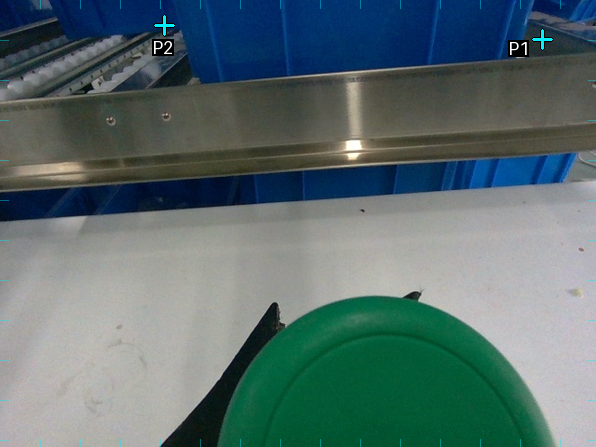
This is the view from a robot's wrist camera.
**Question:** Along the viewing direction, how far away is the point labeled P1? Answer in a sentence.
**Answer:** The distance between the camera and the point labeled P1 comes out to 0.462 m.

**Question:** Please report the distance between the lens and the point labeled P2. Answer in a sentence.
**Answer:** The distance between the lens and the point labeled P2 is 0.783 m.

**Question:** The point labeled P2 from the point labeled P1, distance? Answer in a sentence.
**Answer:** As the crow flies, the point labeled P2 to the point labeled P1 is 0.705 m.

